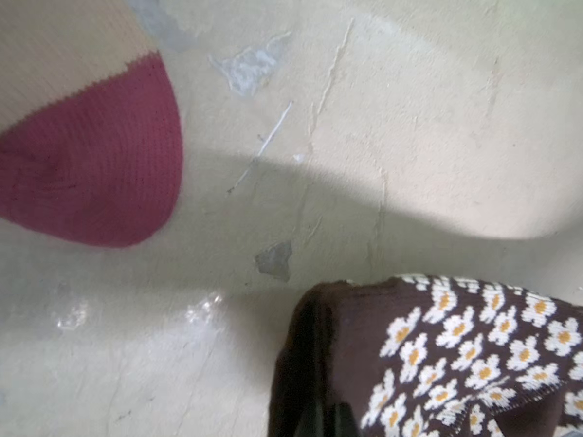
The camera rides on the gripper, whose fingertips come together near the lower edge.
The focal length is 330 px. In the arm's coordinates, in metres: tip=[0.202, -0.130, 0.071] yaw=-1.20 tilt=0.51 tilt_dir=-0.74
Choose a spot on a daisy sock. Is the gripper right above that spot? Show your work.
Daisy sock: at (456, 362)
Spot straight below the gripper: (283, 329)
Gap right in the image ≈ 0.073 m
Gap up in the image ≈ -0.019 m
Image right, in the arm's axes = (cos(yaw), sin(yaw)) = (cos(-1.20), sin(-1.20)) = (0.362, -0.932)
Image up, in the arm's axes = (-sin(yaw), cos(yaw)) = (0.932, 0.362)
Move = gap right * image right + gap up * image up = 0.073 * (0.362, -0.932) + (-0.019) * (0.932, 0.362) = (0.009, -0.075) m
Target = tip + move = (0.202, -0.130) + (0.009, -0.075) = (0.211, -0.205) m
Length of the move = sqrt(0.009^2 + (-0.075)^2) = 0.076 m
Lined up (within 0.02 m)? 0.076 >= 0.02, so no
